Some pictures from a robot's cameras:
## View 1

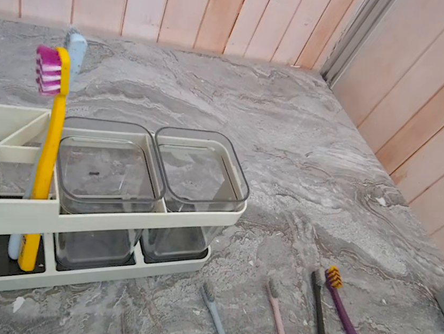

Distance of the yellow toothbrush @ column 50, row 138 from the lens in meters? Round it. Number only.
0.22

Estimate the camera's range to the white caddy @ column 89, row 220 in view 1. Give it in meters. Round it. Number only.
0.25

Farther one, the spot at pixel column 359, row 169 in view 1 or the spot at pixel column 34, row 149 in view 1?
spot at pixel column 359, row 169 in view 1

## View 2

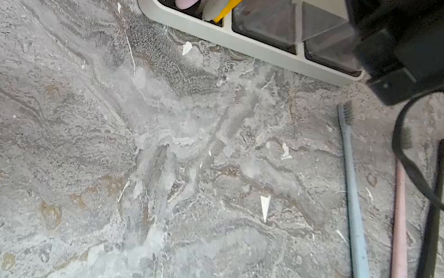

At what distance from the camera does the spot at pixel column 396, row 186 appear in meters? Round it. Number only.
0.42

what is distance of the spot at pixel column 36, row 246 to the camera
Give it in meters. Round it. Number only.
0.21

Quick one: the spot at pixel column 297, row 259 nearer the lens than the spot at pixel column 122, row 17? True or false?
False

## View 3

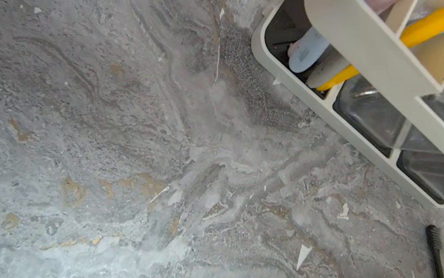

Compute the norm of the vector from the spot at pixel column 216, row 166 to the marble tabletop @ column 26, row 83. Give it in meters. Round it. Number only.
0.12

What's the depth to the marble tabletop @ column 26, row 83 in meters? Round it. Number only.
0.19

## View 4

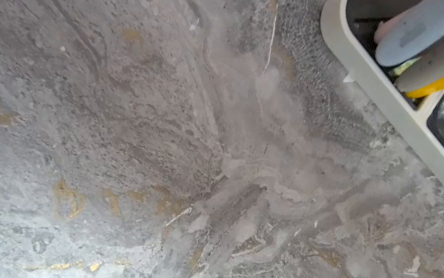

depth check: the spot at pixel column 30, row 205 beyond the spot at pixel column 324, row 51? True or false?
False

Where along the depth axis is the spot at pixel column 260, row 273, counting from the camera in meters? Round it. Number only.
0.18

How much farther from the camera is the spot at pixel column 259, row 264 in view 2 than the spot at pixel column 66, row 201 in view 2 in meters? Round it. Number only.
0.08

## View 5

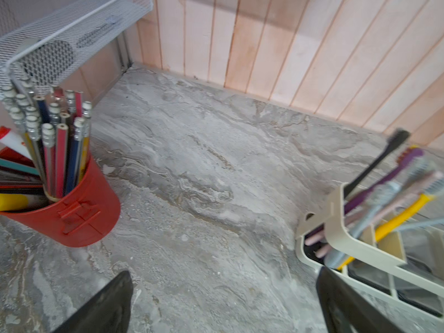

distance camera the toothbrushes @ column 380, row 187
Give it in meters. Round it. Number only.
0.19

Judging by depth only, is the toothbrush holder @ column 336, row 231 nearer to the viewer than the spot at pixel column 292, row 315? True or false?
True

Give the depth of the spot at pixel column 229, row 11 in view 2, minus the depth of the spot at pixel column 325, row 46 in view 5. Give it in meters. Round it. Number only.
-0.13

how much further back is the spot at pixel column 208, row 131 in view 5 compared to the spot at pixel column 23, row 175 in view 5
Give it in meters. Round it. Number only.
0.21

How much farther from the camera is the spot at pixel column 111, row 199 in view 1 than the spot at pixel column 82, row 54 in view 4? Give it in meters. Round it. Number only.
0.10

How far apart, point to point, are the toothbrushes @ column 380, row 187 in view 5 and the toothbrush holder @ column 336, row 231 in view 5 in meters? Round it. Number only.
0.06

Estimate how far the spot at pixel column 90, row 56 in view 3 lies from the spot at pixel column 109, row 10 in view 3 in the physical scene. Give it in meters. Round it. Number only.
0.03

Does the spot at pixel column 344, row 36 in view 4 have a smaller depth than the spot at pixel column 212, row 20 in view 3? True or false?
True

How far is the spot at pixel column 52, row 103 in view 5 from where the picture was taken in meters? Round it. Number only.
0.16

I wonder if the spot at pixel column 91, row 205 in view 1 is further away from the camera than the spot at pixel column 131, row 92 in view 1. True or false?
False

